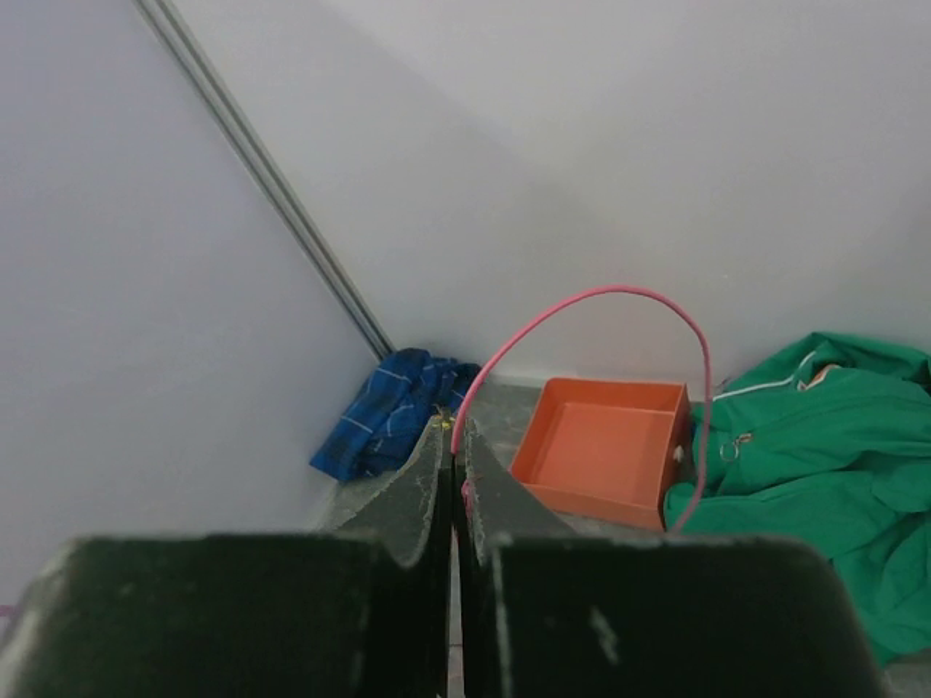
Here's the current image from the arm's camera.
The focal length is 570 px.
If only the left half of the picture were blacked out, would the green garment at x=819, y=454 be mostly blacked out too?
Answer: No.
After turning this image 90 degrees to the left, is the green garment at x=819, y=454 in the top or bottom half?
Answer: Top.
